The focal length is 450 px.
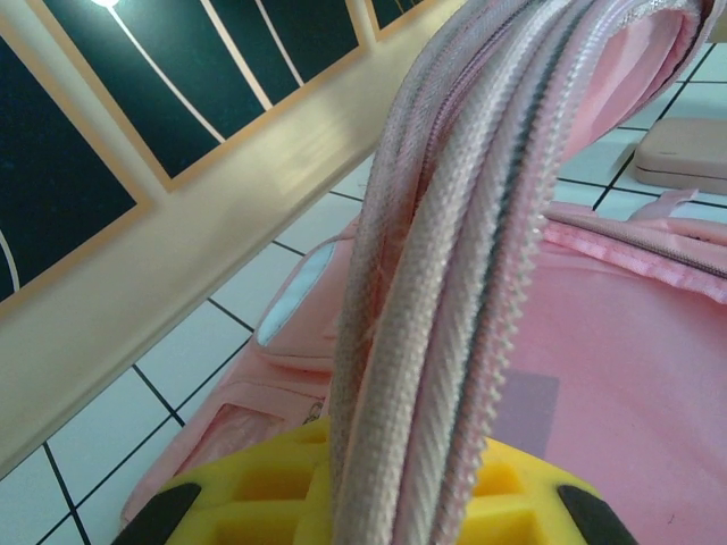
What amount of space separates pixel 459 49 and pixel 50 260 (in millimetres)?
458

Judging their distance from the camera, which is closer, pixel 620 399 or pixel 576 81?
pixel 576 81

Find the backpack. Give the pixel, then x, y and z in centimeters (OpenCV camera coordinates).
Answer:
(636, 375), at (14.9, 5.4, 24.1)

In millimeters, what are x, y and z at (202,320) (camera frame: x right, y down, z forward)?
(-166, 48, 470)

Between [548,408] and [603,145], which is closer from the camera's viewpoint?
[548,408]

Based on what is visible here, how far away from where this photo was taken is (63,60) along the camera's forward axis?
38.0 centimetres

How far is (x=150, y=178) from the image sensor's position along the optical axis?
458 millimetres

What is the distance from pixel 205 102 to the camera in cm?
47.3

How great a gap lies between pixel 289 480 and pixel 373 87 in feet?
2.054

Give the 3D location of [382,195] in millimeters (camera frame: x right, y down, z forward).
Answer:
(3, -13, 75)

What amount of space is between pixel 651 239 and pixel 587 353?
2.89 inches

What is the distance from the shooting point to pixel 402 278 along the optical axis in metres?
0.057

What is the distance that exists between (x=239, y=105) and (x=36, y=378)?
0.349 meters

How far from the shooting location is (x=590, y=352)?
258 mm

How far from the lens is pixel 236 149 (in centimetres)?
51.3

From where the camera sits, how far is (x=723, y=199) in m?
0.364

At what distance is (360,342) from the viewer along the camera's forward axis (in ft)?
0.225

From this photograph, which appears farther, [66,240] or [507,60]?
[66,240]
